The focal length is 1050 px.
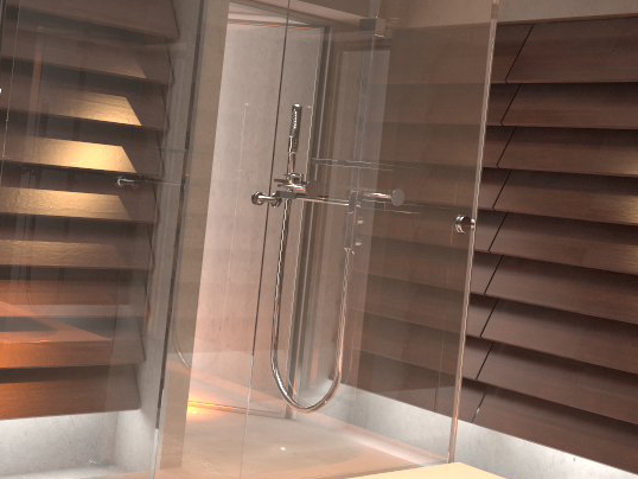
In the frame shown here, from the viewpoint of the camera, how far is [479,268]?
475 cm

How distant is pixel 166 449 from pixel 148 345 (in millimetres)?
1010

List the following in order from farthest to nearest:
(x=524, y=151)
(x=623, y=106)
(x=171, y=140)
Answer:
(x=524, y=151) > (x=623, y=106) > (x=171, y=140)

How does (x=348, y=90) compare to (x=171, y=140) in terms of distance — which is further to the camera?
(x=171, y=140)

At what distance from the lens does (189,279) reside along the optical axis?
2.17m

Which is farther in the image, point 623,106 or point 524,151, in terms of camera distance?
point 524,151

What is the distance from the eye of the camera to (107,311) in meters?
3.06

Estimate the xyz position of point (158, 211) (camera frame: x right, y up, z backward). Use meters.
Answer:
(-0.47, 0.08, -3.13)

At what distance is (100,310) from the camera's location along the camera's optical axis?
3044 mm

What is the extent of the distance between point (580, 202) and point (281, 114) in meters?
2.35

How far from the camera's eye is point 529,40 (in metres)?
4.65

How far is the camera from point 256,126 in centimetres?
223

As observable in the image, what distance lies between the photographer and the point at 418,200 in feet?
8.43

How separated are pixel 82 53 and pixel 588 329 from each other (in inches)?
94.9

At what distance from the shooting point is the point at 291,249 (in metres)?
2.33

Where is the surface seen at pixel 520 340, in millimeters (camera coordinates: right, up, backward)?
(858, -430, -4504)

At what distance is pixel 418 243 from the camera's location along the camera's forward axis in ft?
8.48

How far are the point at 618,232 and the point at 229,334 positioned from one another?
7.99ft

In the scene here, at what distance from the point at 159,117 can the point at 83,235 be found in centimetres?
41

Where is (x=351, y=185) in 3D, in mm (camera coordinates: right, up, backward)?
(76, 125, -2426)

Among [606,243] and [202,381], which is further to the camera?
[606,243]

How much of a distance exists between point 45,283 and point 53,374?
0.84 feet

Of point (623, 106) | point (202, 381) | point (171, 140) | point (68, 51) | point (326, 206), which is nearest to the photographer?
point (202, 381)
